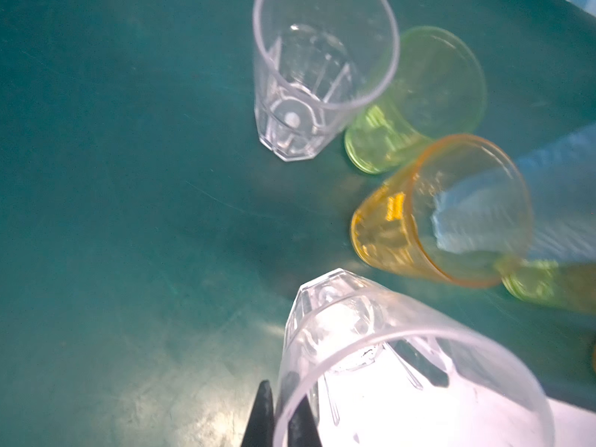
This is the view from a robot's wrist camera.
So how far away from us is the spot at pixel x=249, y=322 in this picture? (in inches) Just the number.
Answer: 7.7
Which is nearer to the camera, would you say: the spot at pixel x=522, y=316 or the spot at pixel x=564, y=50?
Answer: spot at pixel x=522, y=316
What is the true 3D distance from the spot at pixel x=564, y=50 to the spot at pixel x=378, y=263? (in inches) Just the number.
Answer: 13.7
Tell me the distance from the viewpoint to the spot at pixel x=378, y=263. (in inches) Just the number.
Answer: 8.1
